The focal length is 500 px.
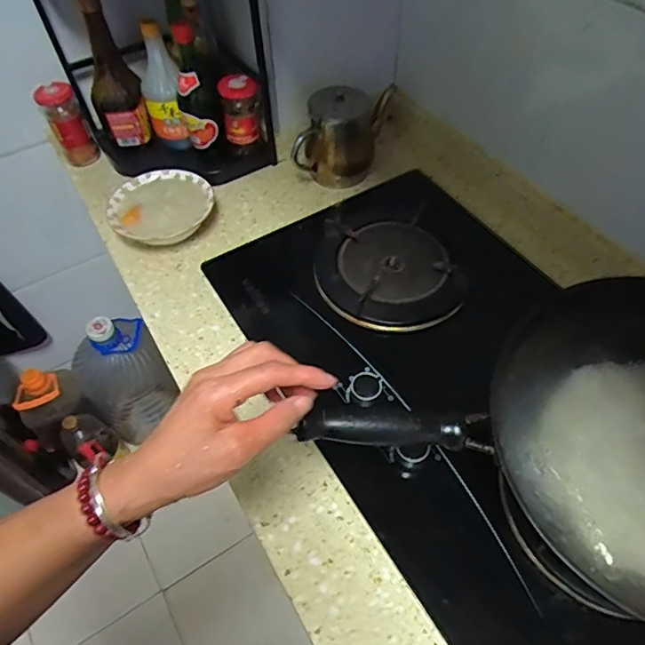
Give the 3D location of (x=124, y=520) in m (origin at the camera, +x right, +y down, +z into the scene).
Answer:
(-0.129, 0.129, 0.328)

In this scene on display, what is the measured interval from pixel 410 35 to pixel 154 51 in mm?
473

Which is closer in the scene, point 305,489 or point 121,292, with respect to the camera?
point 305,489

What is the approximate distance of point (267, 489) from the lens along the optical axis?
0.588 metres

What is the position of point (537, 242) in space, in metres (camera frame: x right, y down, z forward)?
(0.357, -0.132, 0.835)

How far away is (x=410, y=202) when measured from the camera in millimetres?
819

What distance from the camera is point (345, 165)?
2.905 ft

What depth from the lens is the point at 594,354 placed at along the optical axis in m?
0.553

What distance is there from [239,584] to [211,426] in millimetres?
1134

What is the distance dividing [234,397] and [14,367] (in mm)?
1208

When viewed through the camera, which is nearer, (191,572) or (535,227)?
(535,227)

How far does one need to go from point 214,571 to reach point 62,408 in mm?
568

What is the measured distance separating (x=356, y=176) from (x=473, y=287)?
321mm

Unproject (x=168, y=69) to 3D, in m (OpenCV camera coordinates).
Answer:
(-0.281, -0.461, 0.920)

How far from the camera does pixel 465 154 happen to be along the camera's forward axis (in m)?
0.930

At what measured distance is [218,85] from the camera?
0.852 m

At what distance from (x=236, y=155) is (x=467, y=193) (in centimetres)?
43.0

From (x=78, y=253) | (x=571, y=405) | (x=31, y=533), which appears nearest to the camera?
(x=31, y=533)

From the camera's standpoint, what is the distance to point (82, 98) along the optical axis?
3.023 feet

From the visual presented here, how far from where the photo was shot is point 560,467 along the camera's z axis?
469 millimetres

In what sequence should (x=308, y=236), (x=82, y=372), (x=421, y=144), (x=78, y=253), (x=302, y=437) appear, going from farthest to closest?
(x=82, y=372), (x=78, y=253), (x=421, y=144), (x=308, y=236), (x=302, y=437)

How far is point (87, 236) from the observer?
3.625 feet

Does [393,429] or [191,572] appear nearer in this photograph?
[393,429]
